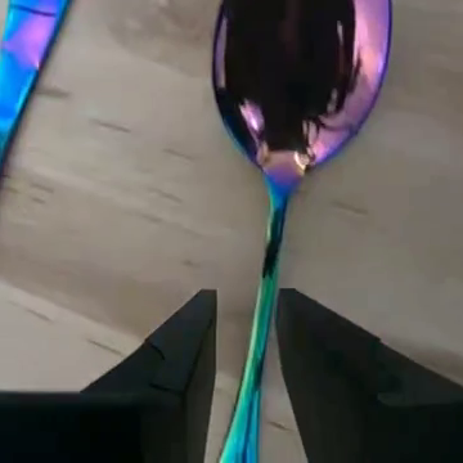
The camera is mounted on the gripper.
**If I'm the end effector, what's the offset to the iridescent spoon at 301,49 from my fingertips (inches)? Return JSON. Count left and up and forward as positive.**
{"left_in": -0.6, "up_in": 2.5, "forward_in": 0.9}

